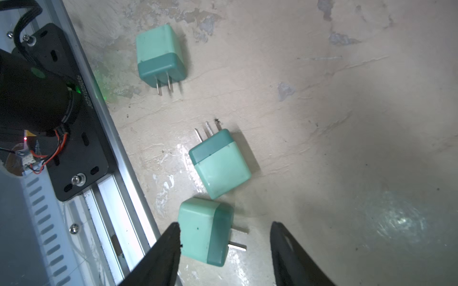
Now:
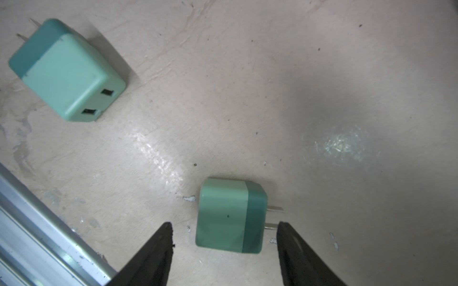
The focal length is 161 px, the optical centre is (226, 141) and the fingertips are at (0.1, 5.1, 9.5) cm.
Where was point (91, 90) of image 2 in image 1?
[237, 184]
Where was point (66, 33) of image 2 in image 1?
[232, 141]
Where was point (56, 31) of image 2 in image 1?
[226, 139]
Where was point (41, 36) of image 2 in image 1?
[216, 140]
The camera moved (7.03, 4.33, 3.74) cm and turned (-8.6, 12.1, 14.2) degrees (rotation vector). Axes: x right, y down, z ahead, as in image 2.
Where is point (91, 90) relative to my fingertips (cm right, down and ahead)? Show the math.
In image 1: (237, 184)
Lens distortion: small
Without the rotation = (237, 184) rotated by (8.6, -12.1, -14.2) degrees = (210, 159)
Disparity in x = 210 - 91 = 119 px
Pixels from centre = 210 - 226 = -16 px
Depth = (focal length * move right - pixels from centre * move ahead) / disparity = (161 * 7.03 - (-16) * 3.74) / 119 = (1131.83 - (-59.84)) / 119 = 1191.67 / 119 = 10.0 cm
Right of the camera: about -8.4 cm
Down from the camera: about -2.9 cm
From the fingertips = (right, down, depth) - fingertips = (-8.4, -2.9, 10.0) - (0.1, 5.1, 9.5) = (-8.5, -8.0, 0.5) cm
Between the fingers? no
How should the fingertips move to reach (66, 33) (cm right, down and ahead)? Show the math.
In image 1: (232, 141)
Lens distortion: small
Without the rotation = (232, 141) rotated by (8.6, -12.1, -14.2) degrees = (195, 119)
Disparity in x = 195 - 66 = 129 px
Pixels from centre = 195 - 226 = -31 px
Depth = (focal length * move right - pixels from centre * move ahead) / disparity = (161 * 7.03 - (-31) * 3.74) / 129 = (1131.83 - (-115.94)) / 129 = 1247.77 / 129 = 9.7 cm
Right of the camera: about -9.7 cm
Down from the camera: about -6.1 cm
From the fingertips = (right, down, depth) - fingertips = (-9.7, -6.1, 9.7) - (0.1, 5.1, 9.5) = (-9.8, -11.2, 0.2) cm
Between the fingers? no
